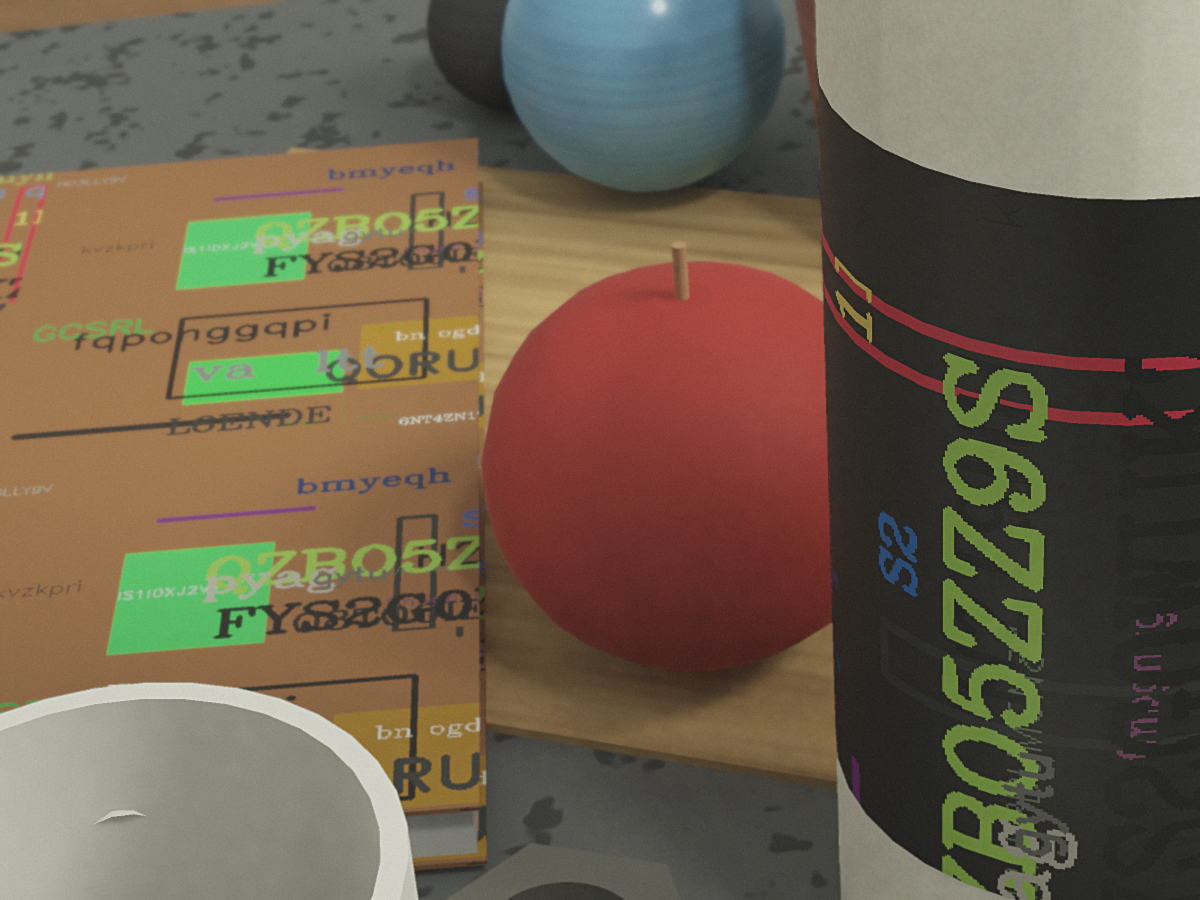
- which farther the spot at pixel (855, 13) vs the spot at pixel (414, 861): The spot at pixel (414, 861).
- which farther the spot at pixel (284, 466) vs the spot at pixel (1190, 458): The spot at pixel (284, 466).
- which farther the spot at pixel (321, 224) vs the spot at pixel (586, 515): The spot at pixel (321, 224).
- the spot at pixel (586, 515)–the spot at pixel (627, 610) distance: 1.8 cm.
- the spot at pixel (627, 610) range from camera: 44.5 cm.
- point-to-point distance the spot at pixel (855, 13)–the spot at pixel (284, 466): 23.3 cm.
